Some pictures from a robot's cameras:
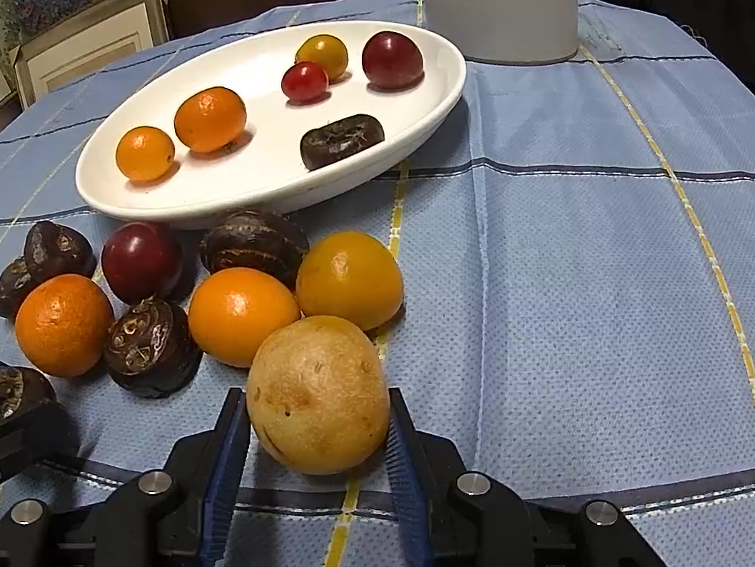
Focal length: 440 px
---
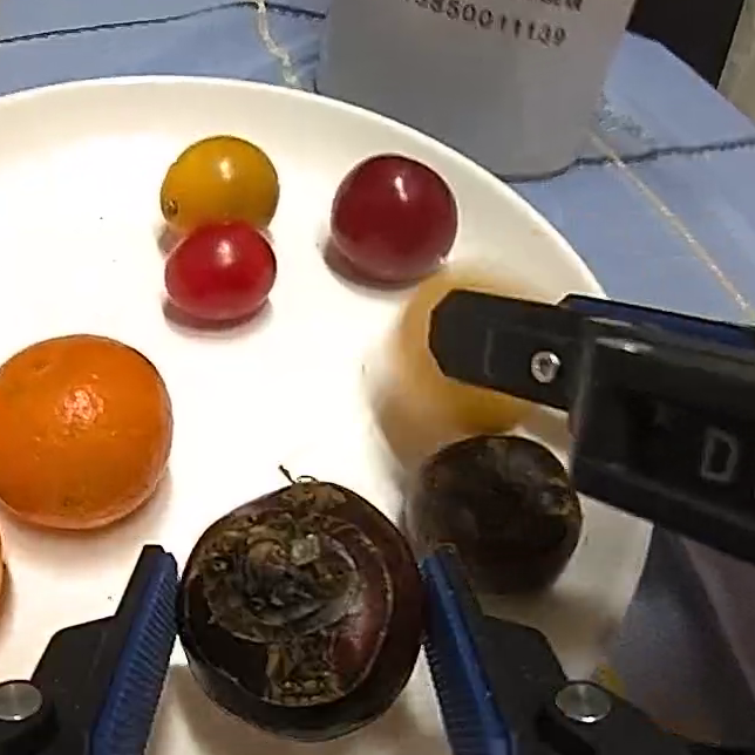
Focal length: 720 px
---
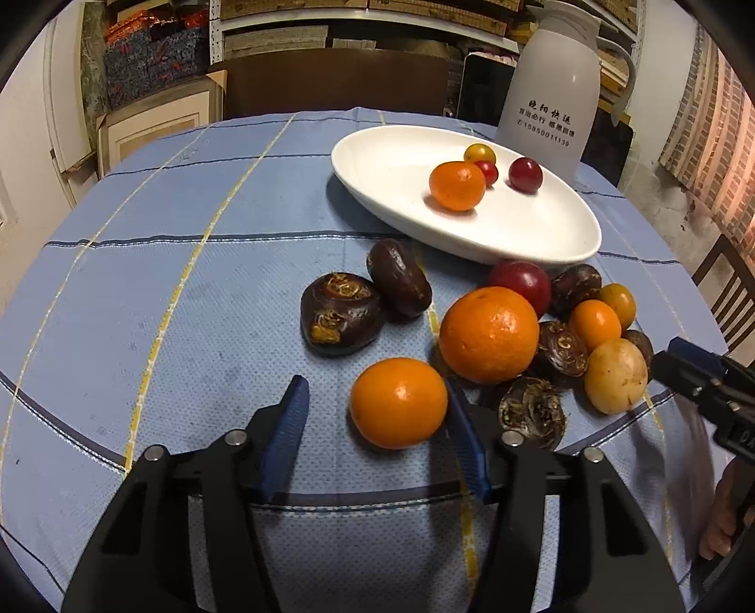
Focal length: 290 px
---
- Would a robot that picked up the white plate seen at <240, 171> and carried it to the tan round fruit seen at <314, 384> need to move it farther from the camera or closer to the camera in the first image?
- Closer.
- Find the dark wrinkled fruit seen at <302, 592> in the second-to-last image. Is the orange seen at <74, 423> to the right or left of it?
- Left.
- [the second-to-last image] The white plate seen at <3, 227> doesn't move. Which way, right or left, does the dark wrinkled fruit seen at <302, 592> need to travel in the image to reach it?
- Left.
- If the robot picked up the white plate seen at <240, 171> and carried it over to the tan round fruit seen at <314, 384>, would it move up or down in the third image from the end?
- Down.
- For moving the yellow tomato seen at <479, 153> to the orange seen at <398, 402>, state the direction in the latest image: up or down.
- Down.
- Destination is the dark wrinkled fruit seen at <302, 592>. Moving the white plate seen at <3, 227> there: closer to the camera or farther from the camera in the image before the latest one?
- Closer.
